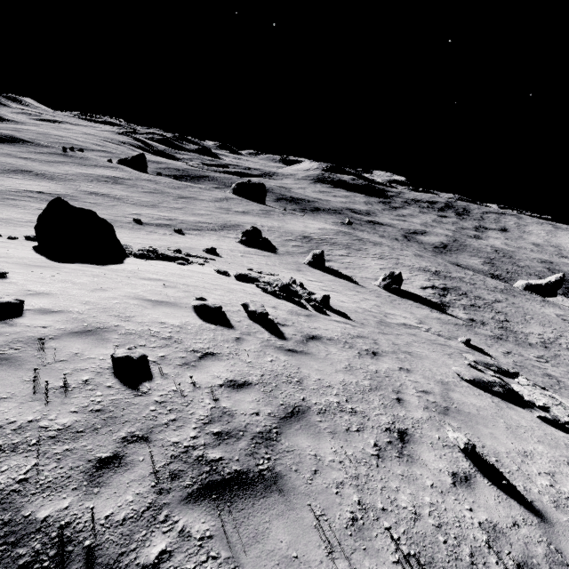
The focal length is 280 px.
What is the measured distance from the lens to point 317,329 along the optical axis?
33.4 feet

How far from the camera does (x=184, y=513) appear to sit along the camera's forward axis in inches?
113

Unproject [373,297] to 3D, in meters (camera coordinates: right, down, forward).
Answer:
(7.83, 1.13, 24.92)

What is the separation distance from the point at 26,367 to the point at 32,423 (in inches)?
46.4

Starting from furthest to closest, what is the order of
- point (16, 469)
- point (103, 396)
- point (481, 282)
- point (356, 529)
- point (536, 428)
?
point (481, 282) > point (536, 428) > point (103, 396) > point (356, 529) > point (16, 469)

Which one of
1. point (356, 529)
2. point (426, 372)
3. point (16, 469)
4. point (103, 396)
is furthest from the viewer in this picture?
point (426, 372)

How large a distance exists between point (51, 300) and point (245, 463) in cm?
557

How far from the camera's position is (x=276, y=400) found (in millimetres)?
5145

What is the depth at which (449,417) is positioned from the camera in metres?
6.66

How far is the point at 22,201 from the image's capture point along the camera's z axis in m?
38.7

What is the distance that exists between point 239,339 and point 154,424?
3491mm

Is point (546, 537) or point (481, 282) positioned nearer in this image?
point (546, 537)

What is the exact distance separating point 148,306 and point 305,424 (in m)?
5.06

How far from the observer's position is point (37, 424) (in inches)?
128

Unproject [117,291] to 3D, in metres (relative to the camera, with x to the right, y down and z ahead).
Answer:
(-4.68, 0.19, 7.99)

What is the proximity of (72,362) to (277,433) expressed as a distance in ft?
11.1

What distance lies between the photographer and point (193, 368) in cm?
528

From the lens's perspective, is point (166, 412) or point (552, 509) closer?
point (166, 412)

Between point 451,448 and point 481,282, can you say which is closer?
point 451,448

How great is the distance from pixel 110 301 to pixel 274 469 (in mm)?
5680

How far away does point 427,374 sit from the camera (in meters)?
9.08

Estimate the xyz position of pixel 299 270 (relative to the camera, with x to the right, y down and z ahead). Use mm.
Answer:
(1515, -1424, 29391)

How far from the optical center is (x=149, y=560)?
244 cm
